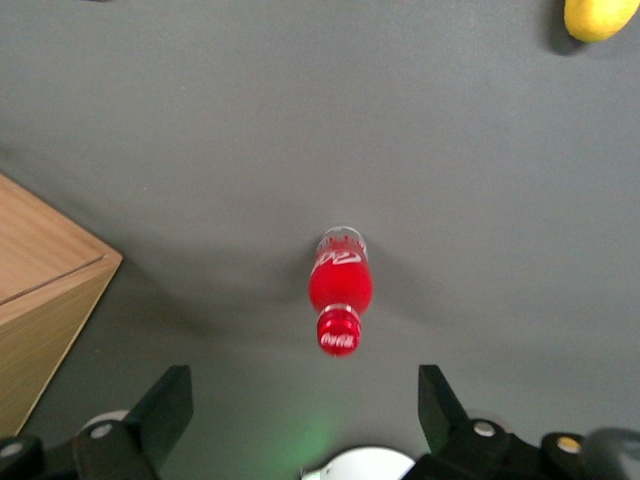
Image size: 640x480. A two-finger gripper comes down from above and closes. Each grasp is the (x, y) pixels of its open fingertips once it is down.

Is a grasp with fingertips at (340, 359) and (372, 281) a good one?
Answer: Yes

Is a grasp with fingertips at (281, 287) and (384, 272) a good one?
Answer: No

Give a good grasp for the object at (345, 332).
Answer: [[304, 315], [373, 317]]

